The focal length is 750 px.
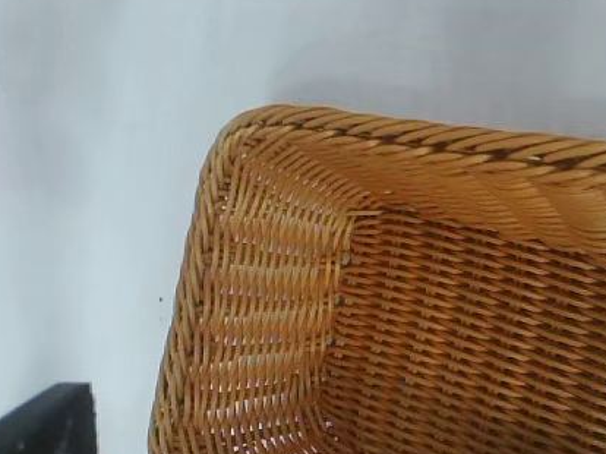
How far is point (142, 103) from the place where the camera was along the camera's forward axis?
52.1cm

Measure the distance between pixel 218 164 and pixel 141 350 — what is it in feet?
0.63

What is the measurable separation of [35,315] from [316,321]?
272 millimetres

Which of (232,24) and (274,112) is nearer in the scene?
(274,112)

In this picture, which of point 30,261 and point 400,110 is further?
point 30,261

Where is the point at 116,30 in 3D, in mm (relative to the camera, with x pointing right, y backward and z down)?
(-132, -553, -140)

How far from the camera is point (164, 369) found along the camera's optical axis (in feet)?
1.15

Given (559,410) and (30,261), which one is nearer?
(559,410)

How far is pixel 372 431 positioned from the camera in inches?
14.17

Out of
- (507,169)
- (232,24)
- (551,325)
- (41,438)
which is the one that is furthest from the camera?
(232,24)

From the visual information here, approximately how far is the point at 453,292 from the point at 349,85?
134mm

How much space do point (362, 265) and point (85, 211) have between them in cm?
25.1

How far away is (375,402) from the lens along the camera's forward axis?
35.8cm

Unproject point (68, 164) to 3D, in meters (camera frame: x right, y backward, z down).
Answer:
(-0.170, -0.567, -0.045)

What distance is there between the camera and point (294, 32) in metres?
0.44

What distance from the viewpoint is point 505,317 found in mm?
323

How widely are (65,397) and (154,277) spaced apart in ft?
1.25

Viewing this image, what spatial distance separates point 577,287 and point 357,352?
115mm

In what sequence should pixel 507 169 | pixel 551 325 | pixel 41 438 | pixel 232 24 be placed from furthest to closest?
pixel 232 24
pixel 551 325
pixel 507 169
pixel 41 438

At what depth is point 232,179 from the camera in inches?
13.54

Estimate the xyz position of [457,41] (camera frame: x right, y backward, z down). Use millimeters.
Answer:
(76, -367, -91)

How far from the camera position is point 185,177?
0.48 meters

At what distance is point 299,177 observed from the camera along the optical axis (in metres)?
0.35
